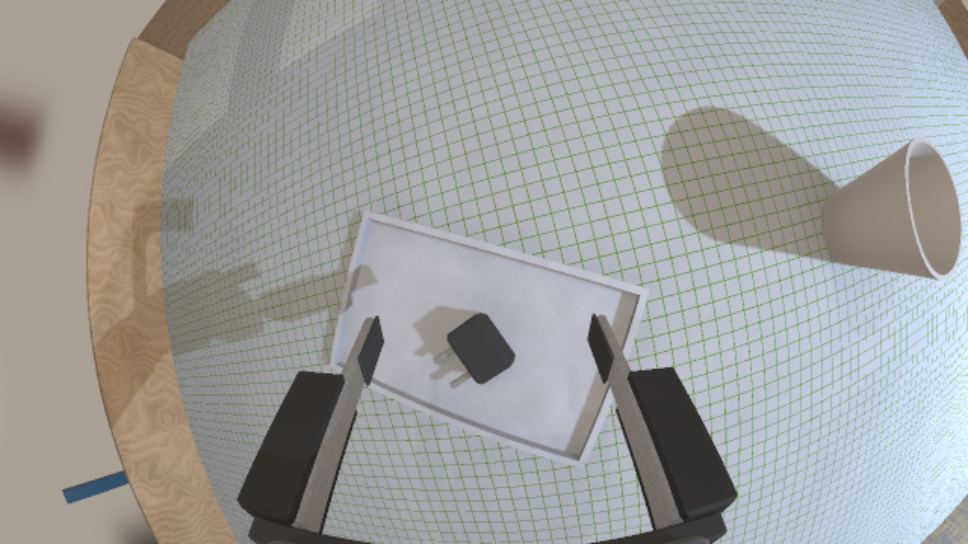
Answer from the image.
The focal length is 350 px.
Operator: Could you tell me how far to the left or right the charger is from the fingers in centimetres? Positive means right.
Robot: -0.3
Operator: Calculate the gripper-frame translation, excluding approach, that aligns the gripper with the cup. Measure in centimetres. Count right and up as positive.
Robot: 22.7, 4.4
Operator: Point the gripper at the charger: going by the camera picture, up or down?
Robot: down
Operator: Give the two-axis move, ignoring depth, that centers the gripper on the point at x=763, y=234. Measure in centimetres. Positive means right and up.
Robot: 18.6, 1.0
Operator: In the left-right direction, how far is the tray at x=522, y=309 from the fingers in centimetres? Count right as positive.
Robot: 2.4
